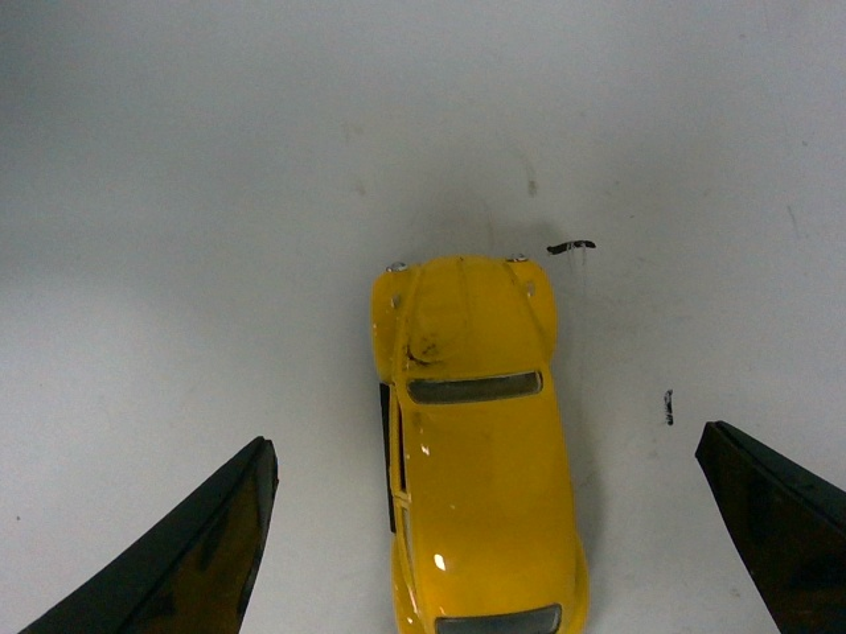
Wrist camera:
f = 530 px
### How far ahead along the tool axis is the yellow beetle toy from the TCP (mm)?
7 mm

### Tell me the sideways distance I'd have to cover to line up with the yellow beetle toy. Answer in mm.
right by 3 mm

